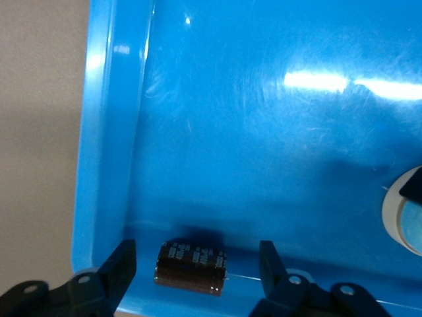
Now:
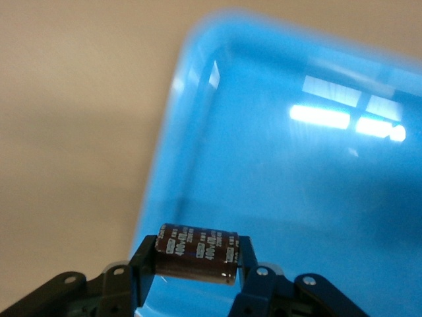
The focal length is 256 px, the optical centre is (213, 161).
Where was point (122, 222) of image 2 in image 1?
[67, 188]
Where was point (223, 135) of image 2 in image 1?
[178, 52]
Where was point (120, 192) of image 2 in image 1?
[57, 149]
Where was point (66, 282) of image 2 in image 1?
on the gripper
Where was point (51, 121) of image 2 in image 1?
out of view
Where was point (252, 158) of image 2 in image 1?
[220, 80]
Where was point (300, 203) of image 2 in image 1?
[291, 135]
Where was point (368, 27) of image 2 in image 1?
out of view
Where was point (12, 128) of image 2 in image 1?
out of view
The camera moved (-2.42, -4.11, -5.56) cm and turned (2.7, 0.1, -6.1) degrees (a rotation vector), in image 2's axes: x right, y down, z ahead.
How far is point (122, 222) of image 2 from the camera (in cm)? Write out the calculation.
In image 1: (67, 188)
Lens distortion: small
Without the rotation = (67, 188) rotated by (-2.7, -0.1, 6.1) degrees = (63, 184)
Shift in x = 63 - 122 = -59 px
Pixels from centre = 63 - 213 = -150 px
Depth = (focal length * move right - pixels from centre * move ahead) / shift = (256 * (-2.42) - (-150) * (-5.56)) / (-59) = (-619.52 - 834) / (-59) = -1453.52 / (-59) = 24.6 cm
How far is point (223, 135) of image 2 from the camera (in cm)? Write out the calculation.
In image 1: (178, 52)
Lens distortion: small
Without the rotation = (178, 52) rotated by (-2.7, -0.1, 6.1) degrees = (189, 63)
Shift in y = 63 - 135 = -72 px
Pixels from centre = 63 - 161 = -98 px
Depth = (focal length * move down - pixels from centre * move ahead) / shift = (256 * (-4.11) - (-98) * (-5.56)) / (-72) = (-1052.16 - 544.88) / (-72) = -1597.04 / (-72) = 22.2 cm
